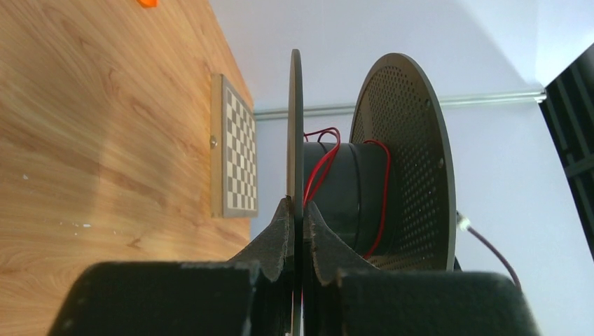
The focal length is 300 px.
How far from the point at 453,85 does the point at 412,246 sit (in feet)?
3.040

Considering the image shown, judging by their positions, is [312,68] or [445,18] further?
[312,68]

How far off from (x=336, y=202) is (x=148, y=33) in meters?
0.359

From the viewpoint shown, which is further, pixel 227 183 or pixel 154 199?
pixel 227 183

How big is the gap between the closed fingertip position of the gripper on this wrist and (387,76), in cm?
10.9

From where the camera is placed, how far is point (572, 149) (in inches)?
86.55

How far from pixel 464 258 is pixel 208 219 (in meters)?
0.698

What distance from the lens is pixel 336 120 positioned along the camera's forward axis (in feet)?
3.334

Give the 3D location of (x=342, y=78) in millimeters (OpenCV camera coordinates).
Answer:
(118, -271, 884)

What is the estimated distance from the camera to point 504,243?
2.736 ft

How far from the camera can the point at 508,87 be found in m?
0.956

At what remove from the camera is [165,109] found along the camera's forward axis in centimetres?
42.5

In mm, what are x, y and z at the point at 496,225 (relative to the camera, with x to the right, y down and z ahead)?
(553, 154, 852)

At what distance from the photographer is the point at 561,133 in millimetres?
2294

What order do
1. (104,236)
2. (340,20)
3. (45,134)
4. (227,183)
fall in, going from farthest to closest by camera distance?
(340,20) > (227,183) > (104,236) > (45,134)

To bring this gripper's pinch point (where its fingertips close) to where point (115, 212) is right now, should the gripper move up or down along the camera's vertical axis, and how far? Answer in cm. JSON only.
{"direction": "down", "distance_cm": 2.6}

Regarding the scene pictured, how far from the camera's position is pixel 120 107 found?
1.073 feet

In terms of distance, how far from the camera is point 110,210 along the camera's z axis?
0.303 metres

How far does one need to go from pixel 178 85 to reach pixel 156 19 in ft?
0.310

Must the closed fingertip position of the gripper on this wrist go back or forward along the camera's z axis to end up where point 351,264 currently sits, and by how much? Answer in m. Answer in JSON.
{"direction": "back", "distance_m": 0.074}

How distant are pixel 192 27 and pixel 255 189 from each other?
43.3 cm

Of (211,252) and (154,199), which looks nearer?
(154,199)

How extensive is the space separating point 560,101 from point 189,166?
2873mm

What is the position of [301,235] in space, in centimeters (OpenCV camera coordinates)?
(0.0, 2.2, 10.2)

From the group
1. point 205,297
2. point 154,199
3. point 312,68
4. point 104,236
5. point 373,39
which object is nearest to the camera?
point 205,297

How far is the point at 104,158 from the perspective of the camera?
0.299 metres

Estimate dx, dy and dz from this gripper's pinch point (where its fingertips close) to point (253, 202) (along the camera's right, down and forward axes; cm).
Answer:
(-12.6, 6.6, 64.9)
